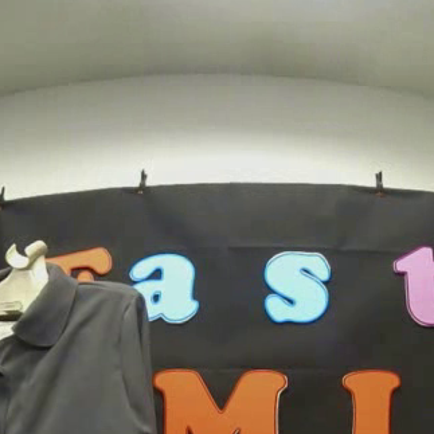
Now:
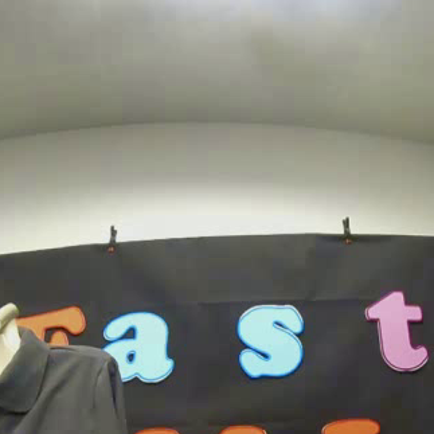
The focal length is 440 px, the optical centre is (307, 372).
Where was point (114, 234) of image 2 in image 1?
[144, 178]
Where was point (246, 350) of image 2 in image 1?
[272, 295]
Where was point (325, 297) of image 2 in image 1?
[354, 247]
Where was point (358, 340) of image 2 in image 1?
[384, 292]
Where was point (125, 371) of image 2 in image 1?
[151, 310]
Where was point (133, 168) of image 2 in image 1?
[165, 115]
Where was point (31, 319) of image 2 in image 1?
[58, 258]
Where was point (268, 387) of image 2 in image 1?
[291, 333]
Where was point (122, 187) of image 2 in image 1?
[154, 135]
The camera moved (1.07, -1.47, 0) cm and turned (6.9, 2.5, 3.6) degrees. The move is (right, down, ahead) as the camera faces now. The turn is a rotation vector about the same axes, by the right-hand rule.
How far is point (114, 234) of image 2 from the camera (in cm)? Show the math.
Match in image 1: (144, 178)
Lens distortion: too large to triangulate
Estimated depth ≈ 149.6 cm
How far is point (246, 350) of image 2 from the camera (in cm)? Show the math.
Match in image 1: (272, 295)
Lens distortion: too large to triangulate
Estimated depth ≈ 136.8 cm
